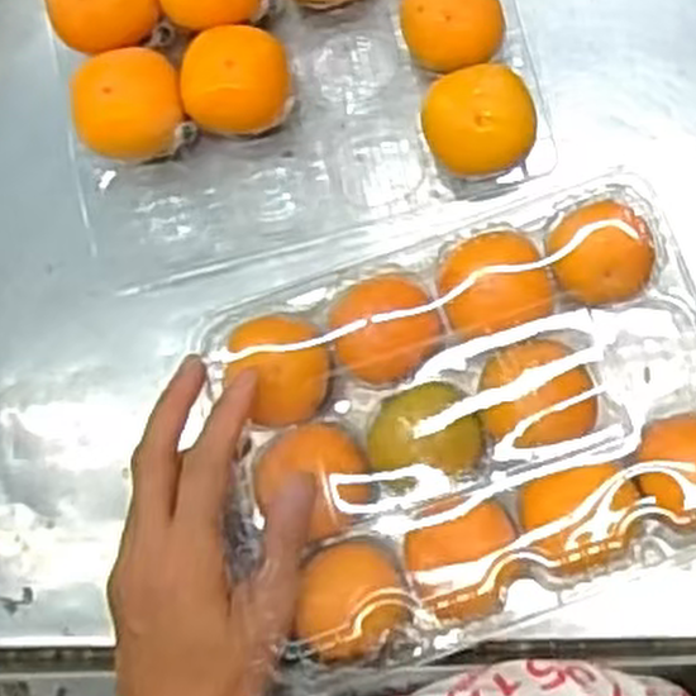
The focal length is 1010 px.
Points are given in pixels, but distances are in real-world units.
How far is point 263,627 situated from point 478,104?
0.778ft

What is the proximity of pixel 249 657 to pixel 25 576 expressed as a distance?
0.472 ft

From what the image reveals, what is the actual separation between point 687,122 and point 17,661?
40.9 centimetres

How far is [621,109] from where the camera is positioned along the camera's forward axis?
480mm

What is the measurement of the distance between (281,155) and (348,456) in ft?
0.51

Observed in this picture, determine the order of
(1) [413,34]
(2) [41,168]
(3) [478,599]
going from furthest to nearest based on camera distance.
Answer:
(2) [41,168]
(1) [413,34]
(3) [478,599]

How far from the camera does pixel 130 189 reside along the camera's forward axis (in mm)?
517

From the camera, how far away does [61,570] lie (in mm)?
517

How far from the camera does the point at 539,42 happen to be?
0.48 metres

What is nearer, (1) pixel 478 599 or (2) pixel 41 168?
(1) pixel 478 599

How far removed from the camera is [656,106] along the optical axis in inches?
18.81

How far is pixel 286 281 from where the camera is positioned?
1.645ft

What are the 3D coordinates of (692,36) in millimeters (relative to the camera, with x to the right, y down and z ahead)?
(172, -156, 476)

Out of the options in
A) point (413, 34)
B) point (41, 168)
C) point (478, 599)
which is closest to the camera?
point (478, 599)

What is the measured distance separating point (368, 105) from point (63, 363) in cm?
19.4

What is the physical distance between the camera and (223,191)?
49.9 centimetres

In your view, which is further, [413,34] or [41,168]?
[41,168]

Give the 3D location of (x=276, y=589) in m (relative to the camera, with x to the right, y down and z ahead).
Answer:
(-0.027, 0.095, 0.428)

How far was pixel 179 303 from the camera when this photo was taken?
20.15 inches

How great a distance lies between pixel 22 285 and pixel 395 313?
0.20 meters

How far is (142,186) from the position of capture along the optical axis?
1.709 feet

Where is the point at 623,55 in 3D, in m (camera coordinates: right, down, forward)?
(0.137, -0.147, 0.481)
